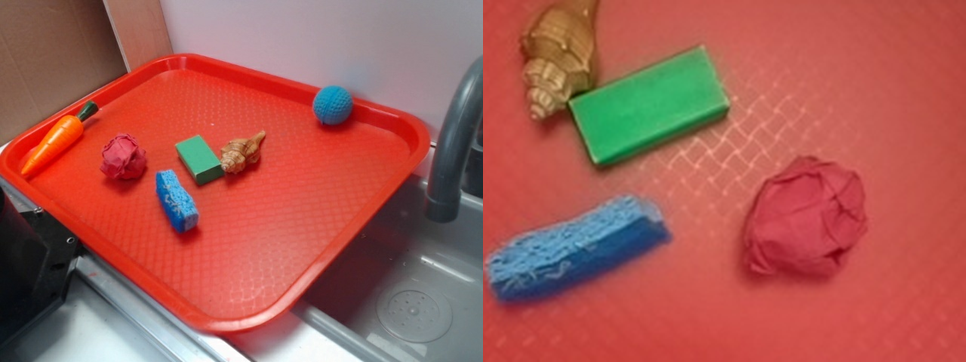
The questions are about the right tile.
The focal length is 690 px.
**Question:** How far away does the green block at (651,101) sit from the point where this was shot?
A. 18.0 cm B. 45.1 cm C. 28.5 cm
**Answer:** C

**Question:** I'm about to grab the green block at (651,101). How wide is it?
A. 5.0 cm B. 2.0 cm C. 3.1 cm
**Answer:** C

**Question:** Not the length, the width: how wide is the blue sponge at (575,249)?
A. 4.5 cm B. 0.8 cm C. 2.5 cm D. 1.4 cm
**Answer:** C

**Question:** Work out how far the blue sponge at (575,249) is from the camera's viewpoint.
A. 15.0 cm B. 26.6 cm
**Answer:** B

**Question:** Checking: how far is the brown shell at (567,40) from my camera right now?
A. 6.4 cm B. 13.2 cm C. 56.5 cm D. 27.3 cm
**Answer:** D

